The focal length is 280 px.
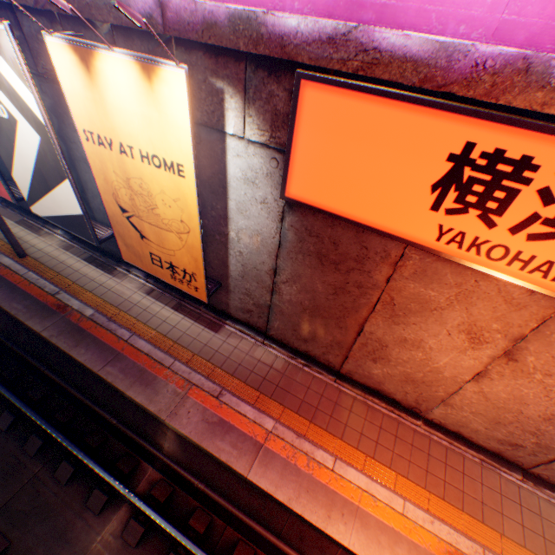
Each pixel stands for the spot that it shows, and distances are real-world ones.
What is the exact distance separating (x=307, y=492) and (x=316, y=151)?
19.1 ft

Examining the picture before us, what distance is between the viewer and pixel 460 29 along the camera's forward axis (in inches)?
110

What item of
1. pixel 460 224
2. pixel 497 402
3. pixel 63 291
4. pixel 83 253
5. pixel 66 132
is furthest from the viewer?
pixel 83 253

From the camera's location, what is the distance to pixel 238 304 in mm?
7008

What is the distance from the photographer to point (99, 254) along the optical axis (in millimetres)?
8844

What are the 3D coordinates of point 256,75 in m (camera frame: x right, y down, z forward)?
(-0.28, -2.64, 3.62)

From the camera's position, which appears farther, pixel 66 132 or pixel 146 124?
pixel 66 132

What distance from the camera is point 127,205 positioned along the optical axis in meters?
5.59

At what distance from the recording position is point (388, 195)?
3.61 meters

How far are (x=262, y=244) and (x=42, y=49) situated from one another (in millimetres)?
5394

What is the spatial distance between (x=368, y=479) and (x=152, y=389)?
4.81 meters

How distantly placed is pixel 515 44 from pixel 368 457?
6612mm

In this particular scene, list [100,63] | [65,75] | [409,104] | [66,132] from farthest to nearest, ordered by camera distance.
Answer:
[66,132]
[65,75]
[100,63]
[409,104]

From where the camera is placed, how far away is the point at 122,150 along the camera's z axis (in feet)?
15.5

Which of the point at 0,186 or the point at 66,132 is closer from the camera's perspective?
the point at 66,132

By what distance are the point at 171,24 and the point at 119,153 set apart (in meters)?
2.16

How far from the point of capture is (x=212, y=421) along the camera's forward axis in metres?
5.81

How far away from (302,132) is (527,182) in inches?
102

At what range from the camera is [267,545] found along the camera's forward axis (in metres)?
5.58

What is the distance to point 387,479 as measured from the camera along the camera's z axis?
17.7 feet

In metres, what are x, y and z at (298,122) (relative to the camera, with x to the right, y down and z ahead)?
(0.28, -2.02, 3.62)

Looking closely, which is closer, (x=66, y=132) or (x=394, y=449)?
(x=394, y=449)

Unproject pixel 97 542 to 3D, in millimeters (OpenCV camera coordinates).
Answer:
(-3389, 4990, 5227)
